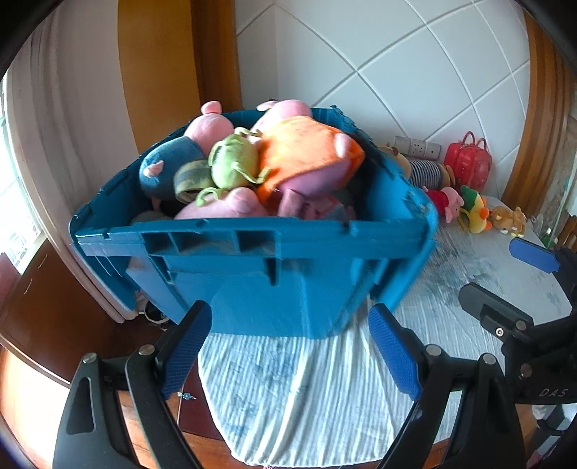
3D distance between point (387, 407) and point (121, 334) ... 1528 millimetres
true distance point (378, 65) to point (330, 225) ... 831 millimetres
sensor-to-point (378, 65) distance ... 578 millimetres
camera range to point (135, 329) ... 1105 millimetres
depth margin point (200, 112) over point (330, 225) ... 423 millimetres
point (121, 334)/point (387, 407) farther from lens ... Point (121, 334)
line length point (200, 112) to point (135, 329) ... 1304 millimetres
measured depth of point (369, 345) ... 369 millimetres
